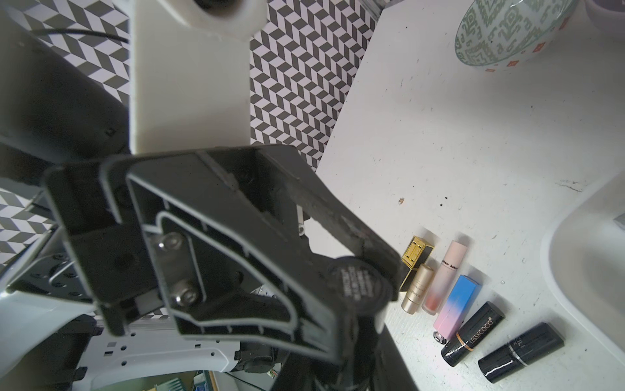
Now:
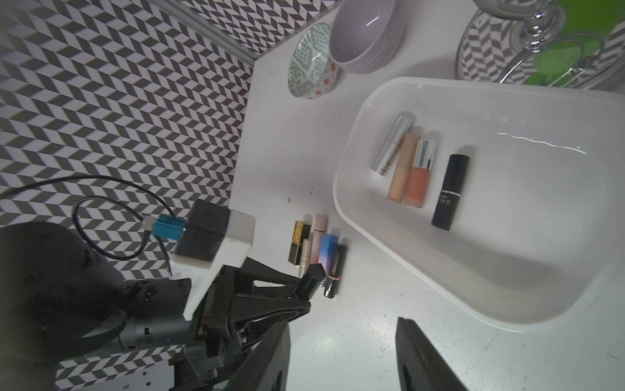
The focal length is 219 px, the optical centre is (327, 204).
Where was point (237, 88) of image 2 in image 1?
[351, 42]
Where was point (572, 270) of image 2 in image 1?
out of view
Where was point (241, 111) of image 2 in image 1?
[349, 72]
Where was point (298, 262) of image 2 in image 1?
[404, 289]
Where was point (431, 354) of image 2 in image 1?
on the gripper
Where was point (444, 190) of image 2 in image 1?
out of view
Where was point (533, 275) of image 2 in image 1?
out of view
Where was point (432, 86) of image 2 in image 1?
out of view
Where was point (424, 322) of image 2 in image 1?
out of view
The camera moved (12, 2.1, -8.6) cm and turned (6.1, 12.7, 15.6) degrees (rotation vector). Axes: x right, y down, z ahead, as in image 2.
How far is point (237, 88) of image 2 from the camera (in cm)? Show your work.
Same point in image 1: (351, 42)
Lens distortion: small, but non-square pixels can throw off triangulation
Estimated depth ≈ 69.6 cm
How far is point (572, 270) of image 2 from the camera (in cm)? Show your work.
Same point in image 1: out of view, so can't triangulate
Estimated depth ≈ 17.7 cm
